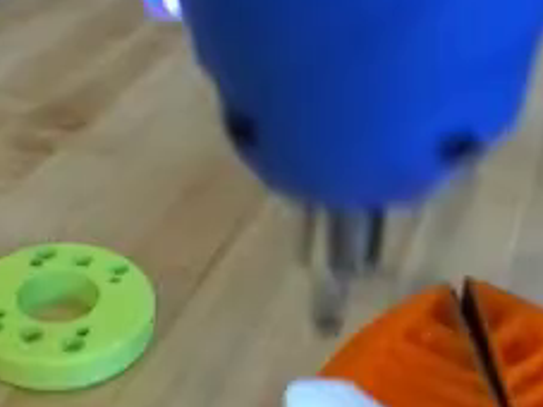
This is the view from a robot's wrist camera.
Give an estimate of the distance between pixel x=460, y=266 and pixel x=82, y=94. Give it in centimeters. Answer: I get 29.3 cm.
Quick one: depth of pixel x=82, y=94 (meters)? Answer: 0.613 m.
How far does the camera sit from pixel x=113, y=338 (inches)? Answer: Somewhere near 14.9 in.
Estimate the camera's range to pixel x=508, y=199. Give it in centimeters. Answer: 54.4 cm, roughly.
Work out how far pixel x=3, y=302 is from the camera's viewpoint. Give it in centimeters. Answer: About 39.3 cm.
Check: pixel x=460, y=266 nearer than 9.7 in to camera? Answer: Nope
